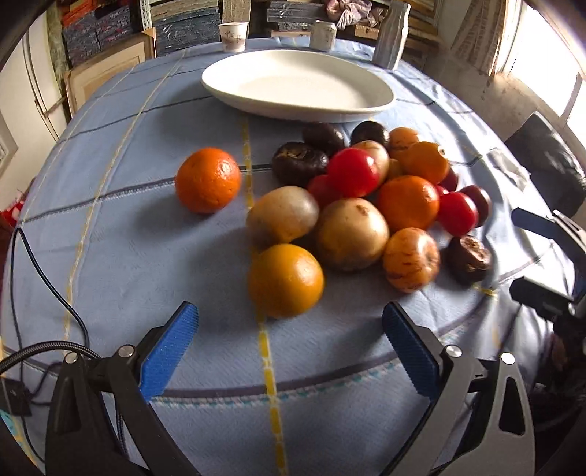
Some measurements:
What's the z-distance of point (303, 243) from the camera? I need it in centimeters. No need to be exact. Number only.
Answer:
13
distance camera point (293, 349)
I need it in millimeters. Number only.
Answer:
107
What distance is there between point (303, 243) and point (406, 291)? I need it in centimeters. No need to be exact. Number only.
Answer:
7
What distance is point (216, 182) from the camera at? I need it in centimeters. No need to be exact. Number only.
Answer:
13
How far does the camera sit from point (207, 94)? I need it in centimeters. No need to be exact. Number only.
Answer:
25
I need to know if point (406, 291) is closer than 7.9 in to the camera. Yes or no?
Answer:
Yes
